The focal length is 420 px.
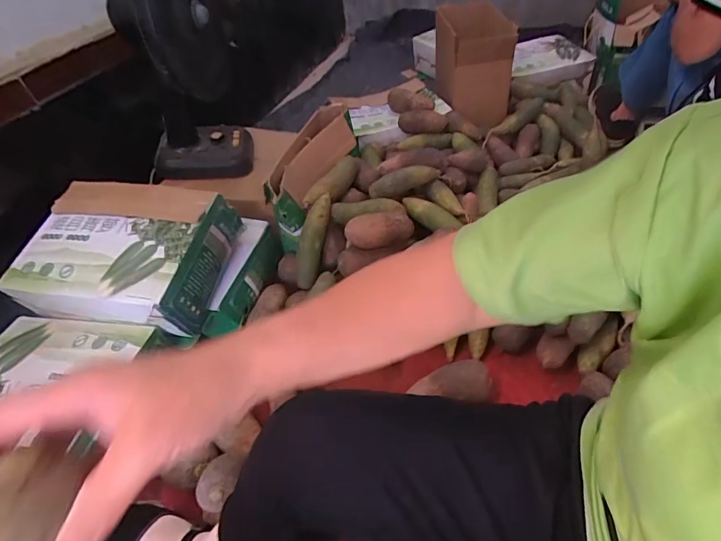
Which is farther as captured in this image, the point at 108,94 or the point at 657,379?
the point at 108,94

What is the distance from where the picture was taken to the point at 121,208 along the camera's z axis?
939 mm

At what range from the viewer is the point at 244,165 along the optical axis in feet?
3.910

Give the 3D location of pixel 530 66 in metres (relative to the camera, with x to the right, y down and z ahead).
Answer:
(0.654, -0.780, 1.567)

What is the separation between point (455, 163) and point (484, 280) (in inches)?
37.85

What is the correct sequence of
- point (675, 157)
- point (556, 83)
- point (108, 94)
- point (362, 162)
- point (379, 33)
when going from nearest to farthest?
1. point (675, 157)
2. point (362, 162)
3. point (108, 94)
4. point (556, 83)
5. point (379, 33)

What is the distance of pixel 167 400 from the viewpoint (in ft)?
0.744

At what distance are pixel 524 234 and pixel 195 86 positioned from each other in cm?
92.8

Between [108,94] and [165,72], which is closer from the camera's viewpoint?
[165,72]

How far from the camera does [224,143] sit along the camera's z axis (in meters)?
1.188

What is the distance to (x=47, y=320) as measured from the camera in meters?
0.912

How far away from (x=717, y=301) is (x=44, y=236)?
108.0 centimetres

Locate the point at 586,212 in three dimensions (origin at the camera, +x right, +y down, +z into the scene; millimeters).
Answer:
(136, -34, 242)

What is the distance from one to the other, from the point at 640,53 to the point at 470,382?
111.0 centimetres

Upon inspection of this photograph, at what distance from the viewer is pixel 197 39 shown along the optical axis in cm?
93.7

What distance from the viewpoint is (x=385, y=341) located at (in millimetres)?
306

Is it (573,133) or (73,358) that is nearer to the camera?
(73,358)

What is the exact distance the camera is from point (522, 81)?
142.4 centimetres

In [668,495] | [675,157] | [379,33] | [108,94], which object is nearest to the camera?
[675,157]

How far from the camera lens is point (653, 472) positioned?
24.0 cm

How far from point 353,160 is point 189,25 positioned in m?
0.438

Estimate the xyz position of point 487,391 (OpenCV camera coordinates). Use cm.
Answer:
(23.8, 22.5, 76.9)

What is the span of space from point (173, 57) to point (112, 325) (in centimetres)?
54.9
